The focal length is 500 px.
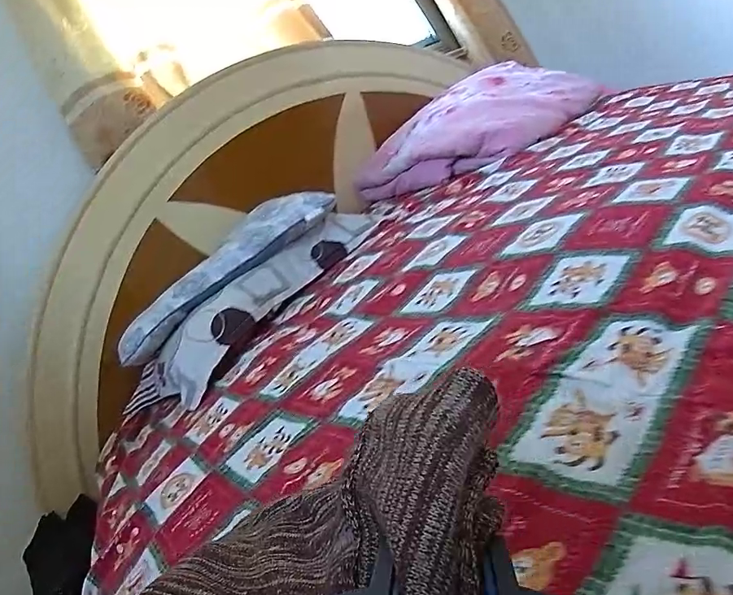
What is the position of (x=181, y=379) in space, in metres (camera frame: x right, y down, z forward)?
(-0.294, 0.115, 0.743)

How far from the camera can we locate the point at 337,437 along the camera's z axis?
0.40m

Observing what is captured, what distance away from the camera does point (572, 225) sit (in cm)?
51.0

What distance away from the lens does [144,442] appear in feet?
2.54

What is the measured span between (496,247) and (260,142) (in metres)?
0.86

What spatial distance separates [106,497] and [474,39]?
169.7 centimetres

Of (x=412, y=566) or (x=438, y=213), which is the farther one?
(x=438, y=213)

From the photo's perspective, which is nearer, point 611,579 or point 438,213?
point 611,579

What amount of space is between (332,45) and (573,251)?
1.17 meters

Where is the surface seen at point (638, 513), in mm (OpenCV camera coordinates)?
(128, 98, 194)

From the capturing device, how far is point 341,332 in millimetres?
619

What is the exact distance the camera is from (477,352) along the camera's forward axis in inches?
15.59

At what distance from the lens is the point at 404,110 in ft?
4.81

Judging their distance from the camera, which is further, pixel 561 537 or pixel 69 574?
pixel 69 574

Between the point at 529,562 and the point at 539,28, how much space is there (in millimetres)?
2262

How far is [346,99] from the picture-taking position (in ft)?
4.49

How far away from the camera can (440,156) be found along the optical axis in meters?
1.12

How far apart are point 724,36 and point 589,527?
81.96 inches

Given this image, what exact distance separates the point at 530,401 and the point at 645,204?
304mm

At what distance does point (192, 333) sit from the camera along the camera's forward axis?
0.79 meters

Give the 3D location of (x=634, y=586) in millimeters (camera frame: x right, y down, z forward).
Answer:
(113, 118, 162)

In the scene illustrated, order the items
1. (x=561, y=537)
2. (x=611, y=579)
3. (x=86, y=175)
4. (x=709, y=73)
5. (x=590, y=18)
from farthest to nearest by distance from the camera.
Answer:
1. (x=590, y=18)
2. (x=709, y=73)
3. (x=86, y=175)
4. (x=561, y=537)
5. (x=611, y=579)

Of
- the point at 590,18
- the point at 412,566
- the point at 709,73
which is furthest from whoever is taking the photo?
the point at 590,18
